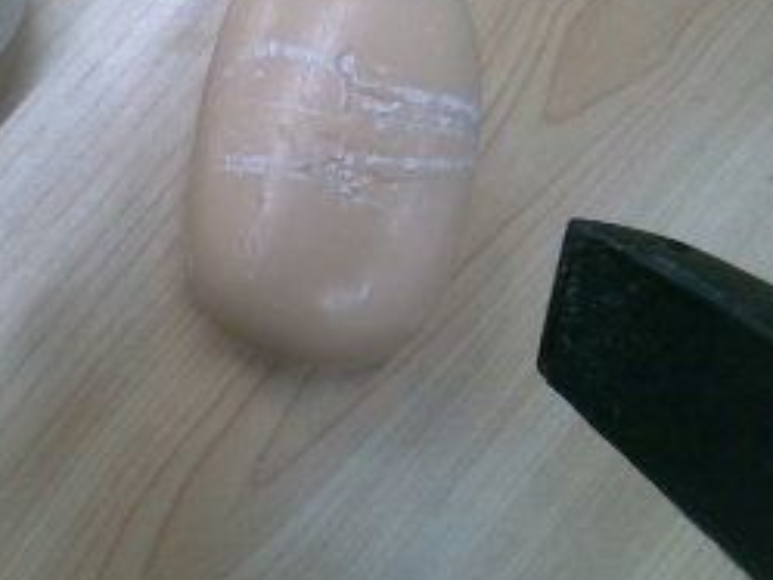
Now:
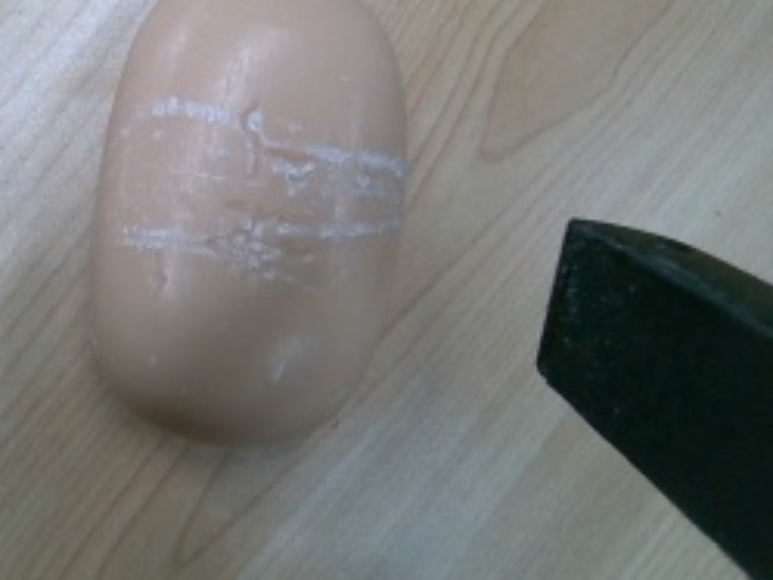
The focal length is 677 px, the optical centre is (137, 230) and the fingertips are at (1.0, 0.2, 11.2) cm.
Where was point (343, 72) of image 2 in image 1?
[427, 24]
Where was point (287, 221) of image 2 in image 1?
[375, 153]
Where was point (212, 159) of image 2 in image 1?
[309, 96]
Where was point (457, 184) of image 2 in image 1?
[522, 143]
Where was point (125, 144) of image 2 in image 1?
[228, 82]
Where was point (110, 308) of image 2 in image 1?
[211, 228]
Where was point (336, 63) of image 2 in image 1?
[421, 15]
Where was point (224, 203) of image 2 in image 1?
[319, 134]
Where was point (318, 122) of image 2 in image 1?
[404, 66]
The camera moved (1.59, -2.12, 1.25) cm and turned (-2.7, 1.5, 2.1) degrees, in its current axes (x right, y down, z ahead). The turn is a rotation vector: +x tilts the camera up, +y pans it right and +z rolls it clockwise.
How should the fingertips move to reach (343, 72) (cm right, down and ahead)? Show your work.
Same point in image 1: (427, 24)
Lens distortion: small
Corrected for the turn = (427, 24) rotated by (2.7, -1.5, -2.1) degrees = (402, -19)
Parallax in y = -19 - 72 = -91 px
Pixels from centre = -19 - 230 = -249 px
Depth = (focal length × move down - pixels from centre × move ahead) / parallax = (677 × (-2.12) - (-249) × 1.25) / (-91) = (-1435.24 - (-311.25)) / (-91) = -1123.99 / (-91) = 12.4 cm
Right of the camera = (x - centre x) × depth / focal length = (343 - 137) × 12.4 / 677 = 3.8 cm
Down from the camera = (y - centre y) × depth / focal length = (72 - 230) × 12.4 / 677 = -2.9 cm
From the fingertips = (right, down, depth) - fingertips = (3.8, -2.9, 12.4) - (1.0, 0.2, 11.2) = (2.8, -3.1, 1.2) cm
Would the fingertips close on that exact spot? no
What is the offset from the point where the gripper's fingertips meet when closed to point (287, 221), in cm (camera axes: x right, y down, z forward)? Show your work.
Same point in image 1: (375, 153)
Lens distortion: small
Corrected for the turn = (375, 153) rotated by (2.7, -1.5, -2.1) degrees = (353, 113)
Parallax in y = 113 - 221 = -108 px
Pixels from centre = 113 - 230 = -117 px
Depth = (focal length × move down - pixels from centre × move ahead) / parallax = (677 × (-2.12) - (-117) × 1.25) / (-108) = (-1435.24 - (-146.25)) / (-108) = -1288.99 / (-108) = 11.9 cm
Right of the camera = (x - centre x) × depth / focal length = (287 - 137) × 11.9 / 677 = 2.6 cm
Down from the camera = (y - centre y) × depth / focal length = (221 - 230) × 11.9 / 677 = -0.2 cm
From the fingertips = (right, down, depth) - fingertips = (2.6, -0.2, 11.9) - (1.0, 0.2, 11.2) = (1.6, -0.4, 0.7) cm
Would the fingertips close on that exact spot? maybe
